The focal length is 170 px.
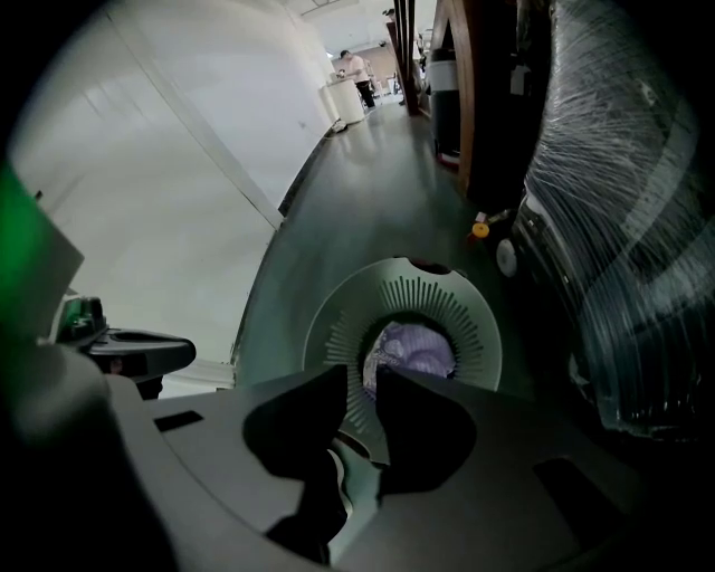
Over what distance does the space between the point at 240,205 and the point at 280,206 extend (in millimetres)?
348

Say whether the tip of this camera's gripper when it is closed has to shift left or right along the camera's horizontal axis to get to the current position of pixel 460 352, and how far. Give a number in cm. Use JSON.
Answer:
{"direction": "right", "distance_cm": 24.9}

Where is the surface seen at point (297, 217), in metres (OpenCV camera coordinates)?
(-0.439, -0.461, 1.073)

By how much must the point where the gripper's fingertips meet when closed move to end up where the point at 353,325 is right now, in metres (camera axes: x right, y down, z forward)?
(-0.015, 0.058, 0.338)

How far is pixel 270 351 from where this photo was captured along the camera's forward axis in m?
0.66

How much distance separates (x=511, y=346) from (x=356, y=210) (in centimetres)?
92.9

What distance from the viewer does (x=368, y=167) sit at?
3.732 feet

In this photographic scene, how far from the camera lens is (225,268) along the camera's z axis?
711 mm

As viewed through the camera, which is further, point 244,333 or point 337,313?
point 244,333

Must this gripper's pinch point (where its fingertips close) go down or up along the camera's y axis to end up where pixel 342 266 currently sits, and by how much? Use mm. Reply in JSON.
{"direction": "up", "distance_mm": 133}

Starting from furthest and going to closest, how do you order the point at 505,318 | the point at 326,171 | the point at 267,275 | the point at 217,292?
the point at 326,171, the point at 267,275, the point at 217,292, the point at 505,318

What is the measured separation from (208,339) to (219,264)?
14.13 inches

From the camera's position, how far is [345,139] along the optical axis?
5.592 feet

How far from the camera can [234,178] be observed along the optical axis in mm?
712

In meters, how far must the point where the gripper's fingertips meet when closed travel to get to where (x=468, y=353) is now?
0.33

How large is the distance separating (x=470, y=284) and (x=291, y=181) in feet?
4.94

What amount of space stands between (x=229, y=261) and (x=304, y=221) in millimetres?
510

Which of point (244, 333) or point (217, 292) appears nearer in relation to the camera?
point (217, 292)

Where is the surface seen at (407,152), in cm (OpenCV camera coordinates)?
(35.7, -103.6, 110.4)

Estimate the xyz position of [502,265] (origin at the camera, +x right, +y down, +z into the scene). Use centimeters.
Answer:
(48.8, -6.6, 48.6)

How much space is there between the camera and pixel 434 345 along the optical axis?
416 mm

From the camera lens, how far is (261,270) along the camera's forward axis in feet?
3.04

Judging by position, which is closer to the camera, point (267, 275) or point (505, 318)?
point (505, 318)

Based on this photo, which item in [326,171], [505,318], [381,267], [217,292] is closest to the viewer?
[381,267]

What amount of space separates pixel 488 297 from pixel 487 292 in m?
0.02

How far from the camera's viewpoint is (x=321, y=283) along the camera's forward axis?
2.422 feet

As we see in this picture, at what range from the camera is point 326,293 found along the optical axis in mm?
703
